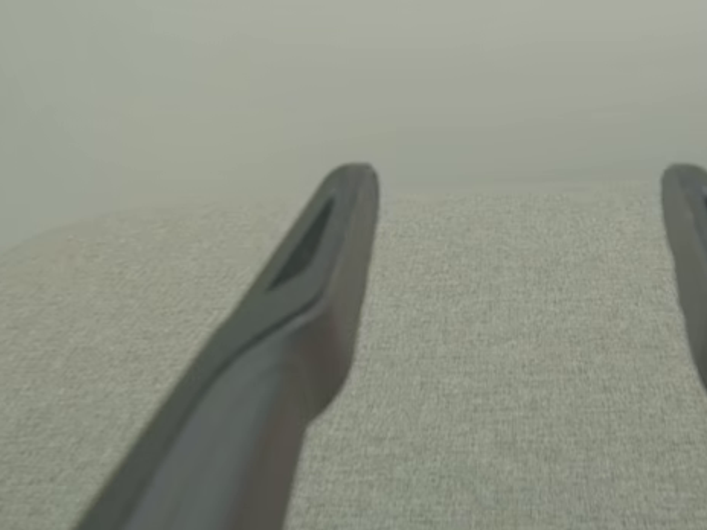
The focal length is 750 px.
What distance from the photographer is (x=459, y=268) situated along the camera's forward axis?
0.39 metres

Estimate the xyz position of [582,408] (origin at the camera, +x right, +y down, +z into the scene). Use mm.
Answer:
(87, 56, 286)

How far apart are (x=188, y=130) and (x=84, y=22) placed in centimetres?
14.6

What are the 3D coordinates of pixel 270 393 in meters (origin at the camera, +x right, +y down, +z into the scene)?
(-0.007, 0.012, 0.077)

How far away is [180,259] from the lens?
461 millimetres

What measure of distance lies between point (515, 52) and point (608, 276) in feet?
1.35

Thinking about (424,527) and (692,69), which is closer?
(424,527)

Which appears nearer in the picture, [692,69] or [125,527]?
[125,527]

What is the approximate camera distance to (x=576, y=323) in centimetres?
32.8

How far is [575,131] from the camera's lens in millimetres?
732

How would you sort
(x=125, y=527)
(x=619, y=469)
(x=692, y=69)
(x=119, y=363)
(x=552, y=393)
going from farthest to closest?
(x=692, y=69) → (x=119, y=363) → (x=552, y=393) → (x=619, y=469) → (x=125, y=527)

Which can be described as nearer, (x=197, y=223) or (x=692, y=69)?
(x=197, y=223)

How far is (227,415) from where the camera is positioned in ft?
0.25

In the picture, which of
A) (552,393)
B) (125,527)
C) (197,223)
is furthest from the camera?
(197,223)

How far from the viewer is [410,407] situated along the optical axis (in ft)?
1.02

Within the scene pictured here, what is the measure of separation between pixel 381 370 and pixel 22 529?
0.13m

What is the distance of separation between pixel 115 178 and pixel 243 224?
1.536 ft

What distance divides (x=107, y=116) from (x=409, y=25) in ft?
1.15

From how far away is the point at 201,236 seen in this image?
0.48m

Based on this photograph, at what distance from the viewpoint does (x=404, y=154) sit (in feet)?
2.63

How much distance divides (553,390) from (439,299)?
0.280 feet

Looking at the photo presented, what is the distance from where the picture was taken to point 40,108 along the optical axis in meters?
0.88

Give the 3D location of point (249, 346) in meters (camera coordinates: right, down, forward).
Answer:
(-0.010, 0.008, 0.081)
